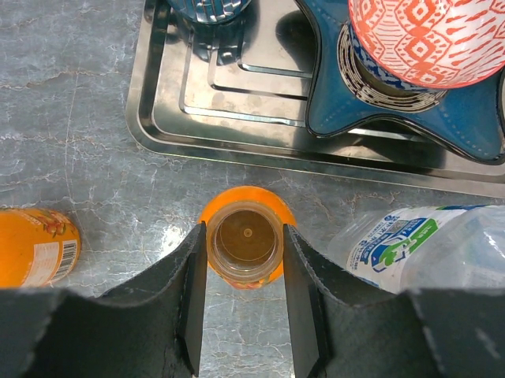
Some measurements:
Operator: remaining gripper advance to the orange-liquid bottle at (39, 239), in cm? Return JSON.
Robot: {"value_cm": 2.8}
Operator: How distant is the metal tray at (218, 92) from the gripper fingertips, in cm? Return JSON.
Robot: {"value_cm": 15.9}
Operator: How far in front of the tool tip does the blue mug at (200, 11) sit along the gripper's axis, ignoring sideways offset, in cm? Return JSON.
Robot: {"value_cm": 19.0}
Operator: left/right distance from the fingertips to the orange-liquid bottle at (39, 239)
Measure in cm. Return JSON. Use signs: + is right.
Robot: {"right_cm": -14.0}
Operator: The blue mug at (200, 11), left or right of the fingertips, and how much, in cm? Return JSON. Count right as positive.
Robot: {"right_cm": -3.7}
